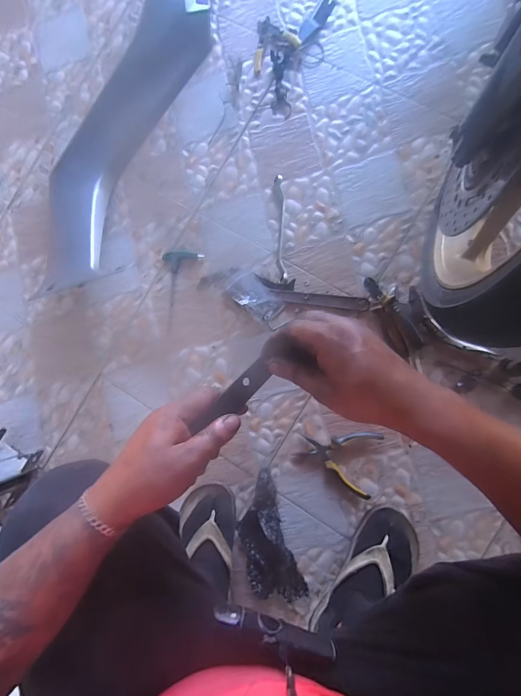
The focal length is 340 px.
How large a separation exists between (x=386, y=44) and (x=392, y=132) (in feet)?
0.643

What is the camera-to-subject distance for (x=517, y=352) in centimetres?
61.4

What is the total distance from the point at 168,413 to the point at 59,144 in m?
0.803

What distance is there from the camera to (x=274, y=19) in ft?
2.394

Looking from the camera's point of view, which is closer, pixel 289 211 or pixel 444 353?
pixel 444 353

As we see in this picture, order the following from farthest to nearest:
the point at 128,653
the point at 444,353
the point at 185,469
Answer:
the point at 444,353 → the point at 128,653 → the point at 185,469

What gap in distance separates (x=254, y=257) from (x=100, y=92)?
1.742ft

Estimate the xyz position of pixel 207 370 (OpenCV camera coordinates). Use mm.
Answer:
(-106, 45, 686)

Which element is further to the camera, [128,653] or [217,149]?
[217,149]

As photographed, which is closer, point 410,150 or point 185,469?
point 185,469

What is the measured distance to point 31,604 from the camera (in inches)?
9.48

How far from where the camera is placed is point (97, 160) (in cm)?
74.4

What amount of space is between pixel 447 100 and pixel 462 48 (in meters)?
0.112

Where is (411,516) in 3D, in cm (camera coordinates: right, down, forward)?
(28.0, 31.2, 63.2)

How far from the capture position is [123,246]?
737mm

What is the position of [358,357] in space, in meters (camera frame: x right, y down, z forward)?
(0.077, 0.008, 0.266)

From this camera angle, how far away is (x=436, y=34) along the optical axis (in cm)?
69.2

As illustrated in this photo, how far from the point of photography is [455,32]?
2.247ft

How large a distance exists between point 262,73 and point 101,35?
39.6 centimetres

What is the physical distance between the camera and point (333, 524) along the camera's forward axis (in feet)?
2.127

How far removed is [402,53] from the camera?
69.9 centimetres

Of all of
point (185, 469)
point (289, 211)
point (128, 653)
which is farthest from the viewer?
point (289, 211)

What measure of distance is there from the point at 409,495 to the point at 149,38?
1.084 m
